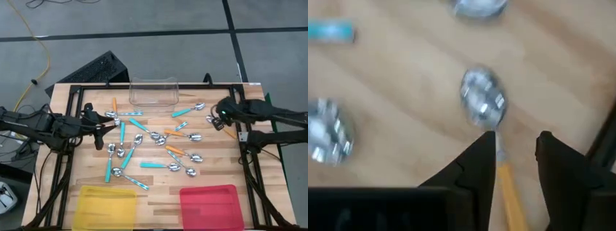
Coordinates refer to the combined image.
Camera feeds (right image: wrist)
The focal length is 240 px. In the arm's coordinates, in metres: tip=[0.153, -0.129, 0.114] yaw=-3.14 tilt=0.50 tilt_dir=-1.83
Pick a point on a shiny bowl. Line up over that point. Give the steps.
Shiny bowl: at (484, 100)
Spot straight below the gripper: (487, 136)
Offset right in the image ≈ -0.003 m
Offset up in the image ≈ 0.036 m
Image right, in the arm's axes = (cos(yaw), sin(yaw)) = (cos(-3.14), sin(-3.14)) = (-1.000, -0.002)
Image up, in the arm's axes = (-sin(yaw), cos(yaw)) = (0.002, -1.000)
Move = offset right × image right + offset up × image up = -0.003 × (-1.000, -0.002) + 0.036 × (0.002, -1.000) = (0.003, -0.036) m
Goal = tip + move = (0.153, -0.129) + (0.003, -0.036) = (0.156, -0.165) m
Distance to move = √(0.003² + (-0.036)²) = 0.036 m
Lined up before the move (within 0.02 m)? 0.036 ≥ 0.02, so no
